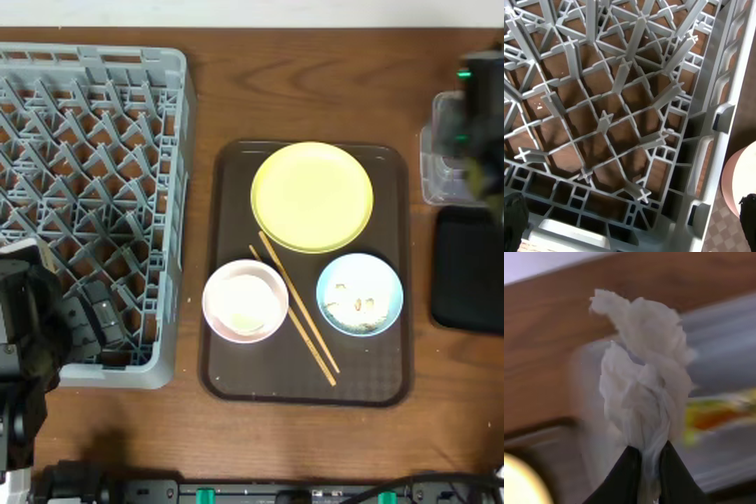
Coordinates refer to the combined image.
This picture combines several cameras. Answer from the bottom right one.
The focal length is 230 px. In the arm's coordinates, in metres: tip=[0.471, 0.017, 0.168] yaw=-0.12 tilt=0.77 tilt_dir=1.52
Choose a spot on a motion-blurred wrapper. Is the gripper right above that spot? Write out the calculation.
Motion-blurred wrapper: at (740, 409)
Spot straight below the gripper: (646, 460)
Offset right in the image ≈ 0.093 m
Offset up in the image ≈ 0.051 m
Image right, in the arm's axes = (cos(yaw), sin(yaw)) = (cos(-0.12), sin(-0.12)) = (0.993, -0.120)
Image up, in the arm's axes = (-sin(yaw), cos(yaw)) = (0.120, 0.993)
Move = offset right × image right + offset up × image up = 0.093 × (0.993, -0.120) + 0.051 × (0.120, 0.993) = (0.098, 0.039) m
New position = tip + move = (0.471, 0.017) + (0.098, 0.039) = (0.569, 0.056) m
Distance to move = √(0.098² + 0.039²) = 0.105 m
Lined up (within 0.02 m)? 0.105 ≥ 0.02, so no
